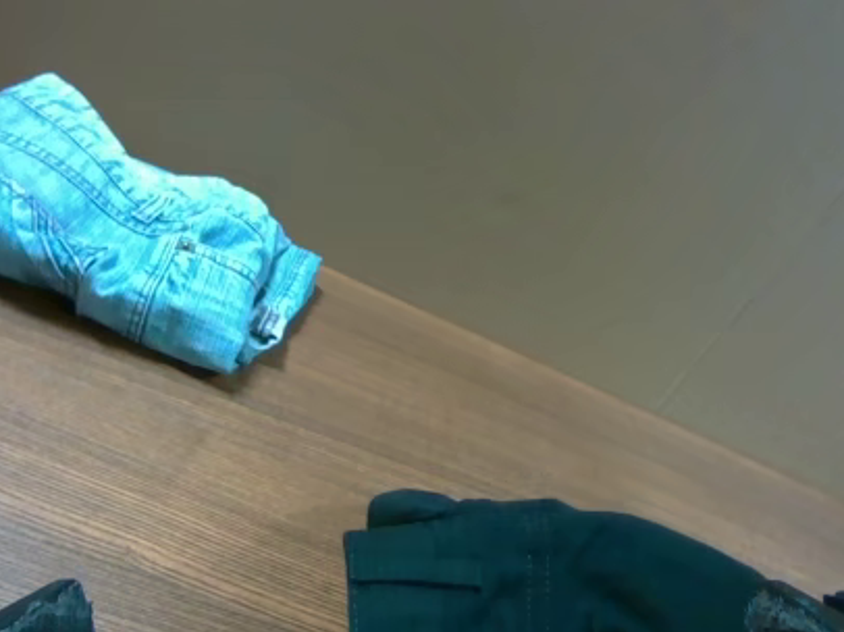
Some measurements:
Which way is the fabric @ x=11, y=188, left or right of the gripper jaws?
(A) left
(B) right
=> A
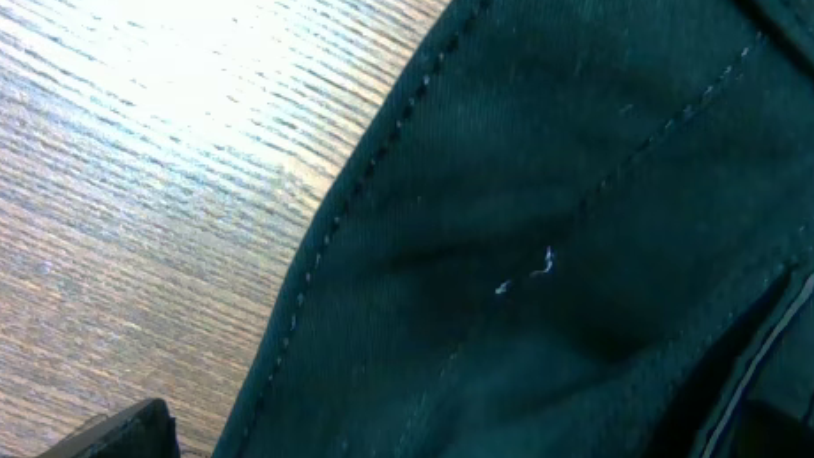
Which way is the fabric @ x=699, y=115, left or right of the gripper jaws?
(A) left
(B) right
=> B
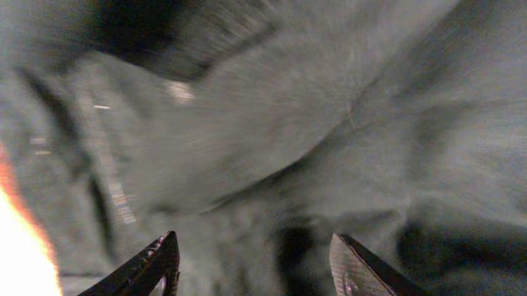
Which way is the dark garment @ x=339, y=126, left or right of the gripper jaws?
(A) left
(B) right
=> B
